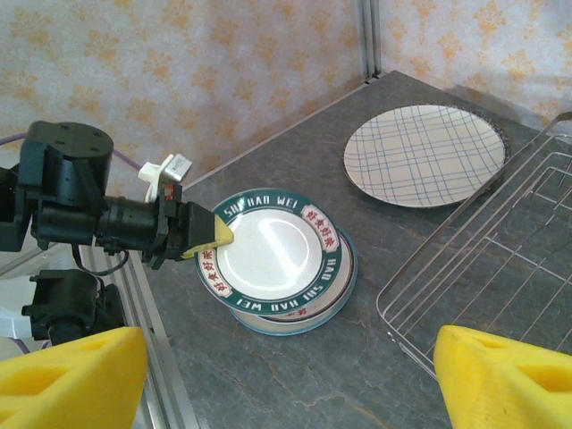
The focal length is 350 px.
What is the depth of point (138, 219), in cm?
36.1
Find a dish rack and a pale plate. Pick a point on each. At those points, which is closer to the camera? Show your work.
Dish rack: at (492, 273), depth: about 46.1 cm
Pale plate: at (425, 155), depth: about 59.4 cm
Compare the depths: 46.1 < 59.4
Answer: dish rack
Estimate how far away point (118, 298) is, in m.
0.574
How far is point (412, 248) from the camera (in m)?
0.514
